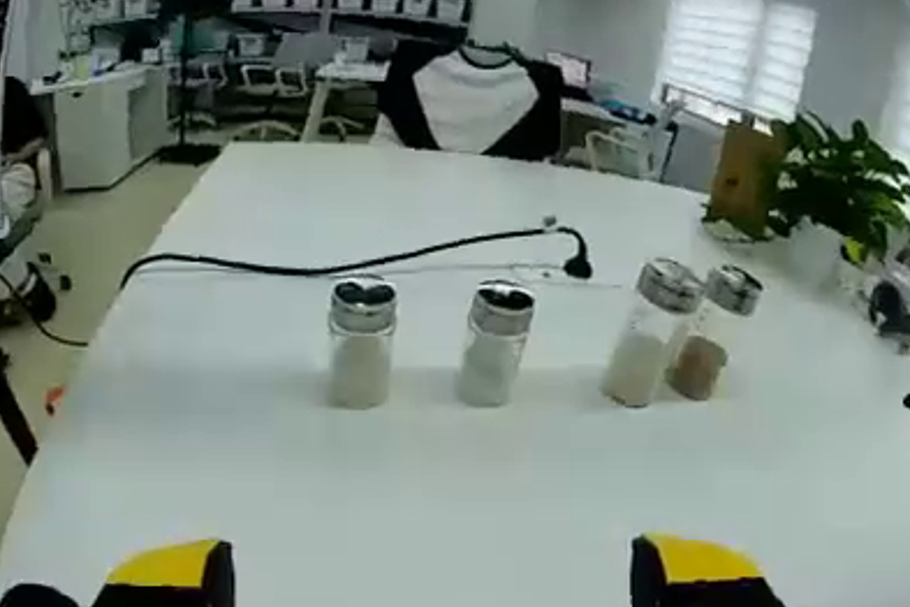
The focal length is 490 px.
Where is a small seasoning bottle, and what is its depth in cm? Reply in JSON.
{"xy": [362, 302], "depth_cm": 31.3}
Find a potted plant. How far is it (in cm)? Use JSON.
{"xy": [841, 186], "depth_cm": 68.8}
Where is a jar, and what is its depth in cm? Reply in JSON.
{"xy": [665, 300], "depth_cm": 34.7}
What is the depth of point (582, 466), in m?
0.335
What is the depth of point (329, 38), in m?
3.736
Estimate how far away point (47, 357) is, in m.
1.332
